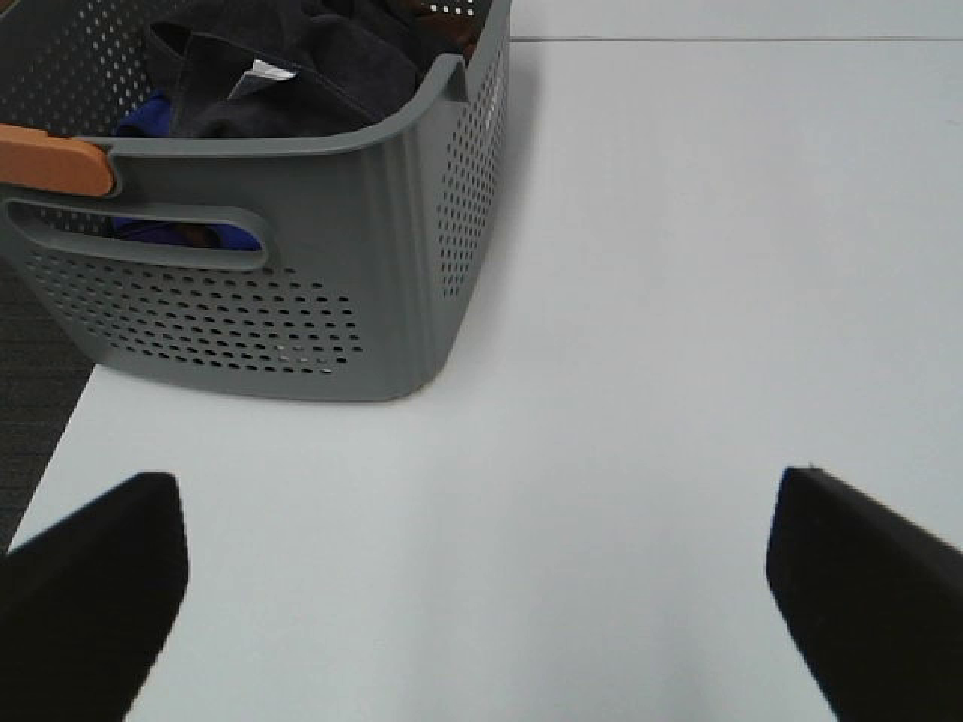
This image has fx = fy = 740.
Q1. My fingers need to get to the towel @ 352,75. Left or right, up or down, forward or back, by how much each, in millimeters? Answer in JSON. Use signs: + is right and up and forward.
A1. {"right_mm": -78, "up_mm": 53, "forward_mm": 423}

Q2. Is the grey perforated plastic basket @ 348,256 positioned less than 150 millimeters from the arm's fingertips? Answer in JSON.
A2. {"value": false}

